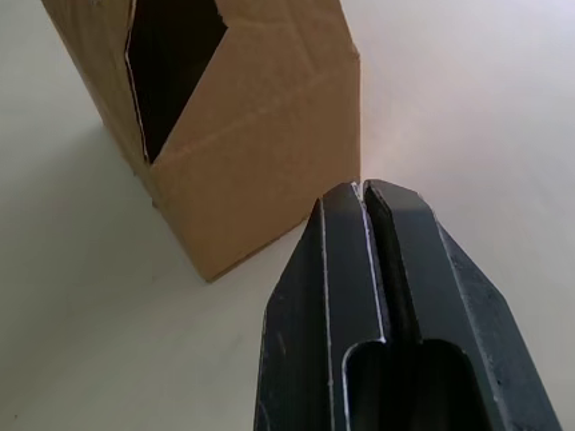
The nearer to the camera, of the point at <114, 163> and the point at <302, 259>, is the point at <302, 259>.
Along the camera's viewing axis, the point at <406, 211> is 77 mm out.
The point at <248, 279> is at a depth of 173 mm.
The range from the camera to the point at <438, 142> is 189 mm.
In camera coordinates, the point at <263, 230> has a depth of 171 mm.
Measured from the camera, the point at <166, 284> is 177 mm away.
